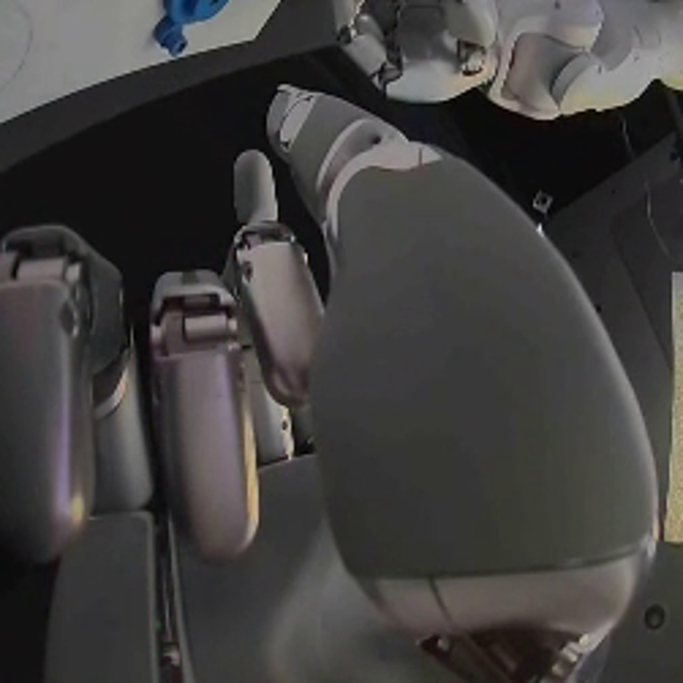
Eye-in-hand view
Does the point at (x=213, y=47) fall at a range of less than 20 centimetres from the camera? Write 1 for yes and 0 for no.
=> 0
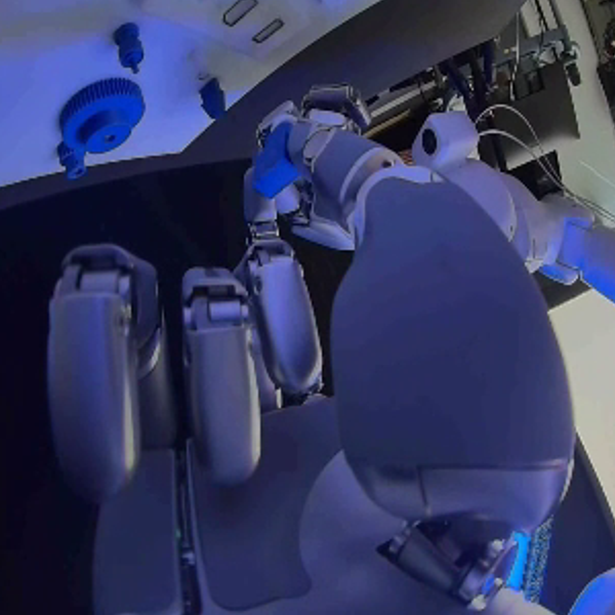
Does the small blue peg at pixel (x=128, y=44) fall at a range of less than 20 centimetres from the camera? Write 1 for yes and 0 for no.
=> 1
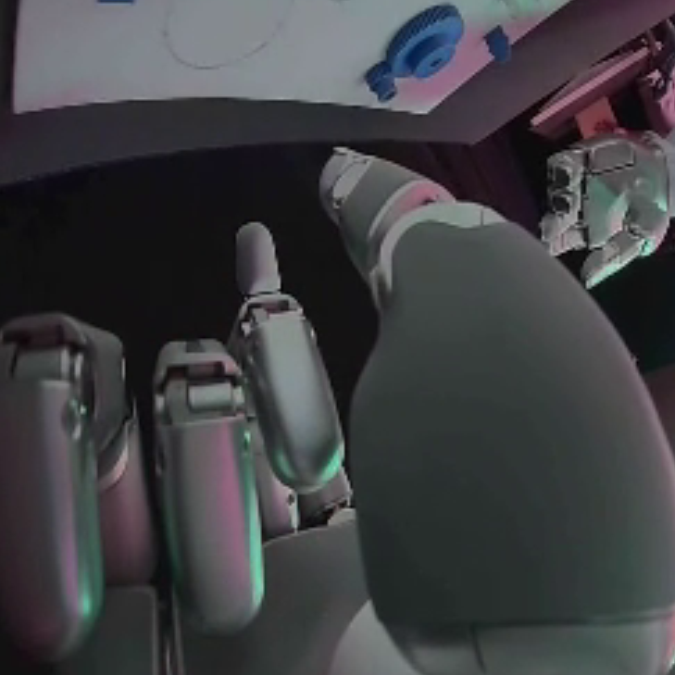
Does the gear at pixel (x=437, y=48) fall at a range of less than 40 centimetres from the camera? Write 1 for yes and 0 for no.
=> 1
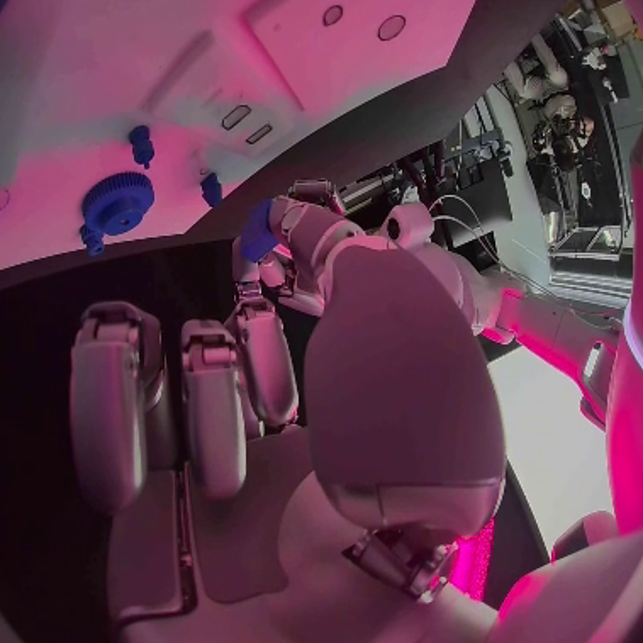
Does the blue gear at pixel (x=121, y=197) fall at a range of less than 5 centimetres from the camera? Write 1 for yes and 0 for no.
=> 0
